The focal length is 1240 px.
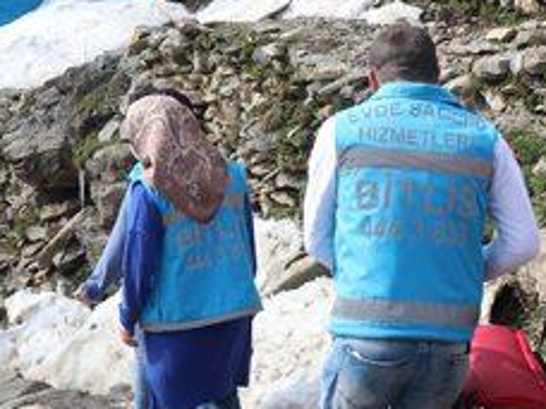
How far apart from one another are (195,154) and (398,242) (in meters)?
1.32

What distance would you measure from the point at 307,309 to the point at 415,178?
309 cm

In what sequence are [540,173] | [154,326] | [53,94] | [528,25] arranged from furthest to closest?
[53,94], [528,25], [540,173], [154,326]

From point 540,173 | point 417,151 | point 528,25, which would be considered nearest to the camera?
point 417,151

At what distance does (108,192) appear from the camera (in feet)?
29.4

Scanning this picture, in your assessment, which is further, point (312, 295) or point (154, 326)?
point (312, 295)

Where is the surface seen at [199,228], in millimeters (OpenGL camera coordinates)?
(-253, -83, -4299)

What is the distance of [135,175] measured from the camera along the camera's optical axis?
4.36 m

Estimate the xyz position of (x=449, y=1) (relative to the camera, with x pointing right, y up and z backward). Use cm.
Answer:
(122, 141, -872)

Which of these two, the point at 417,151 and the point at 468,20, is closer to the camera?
the point at 417,151

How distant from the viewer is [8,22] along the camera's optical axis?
12.8 meters

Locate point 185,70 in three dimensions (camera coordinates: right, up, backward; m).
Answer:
(-0.67, 1.02, -9.54)

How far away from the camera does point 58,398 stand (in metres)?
6.64

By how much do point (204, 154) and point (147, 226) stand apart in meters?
0.34

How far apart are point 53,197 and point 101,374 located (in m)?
3.83

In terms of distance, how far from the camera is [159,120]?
13.9ft

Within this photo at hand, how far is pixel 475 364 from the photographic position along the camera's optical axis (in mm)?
3453

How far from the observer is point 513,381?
11.2 ft

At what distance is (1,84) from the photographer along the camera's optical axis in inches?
465

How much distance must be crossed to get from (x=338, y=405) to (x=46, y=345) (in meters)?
4.52

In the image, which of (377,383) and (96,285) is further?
(96,285)

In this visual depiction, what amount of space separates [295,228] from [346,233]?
4126mm

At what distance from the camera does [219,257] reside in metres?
4.31
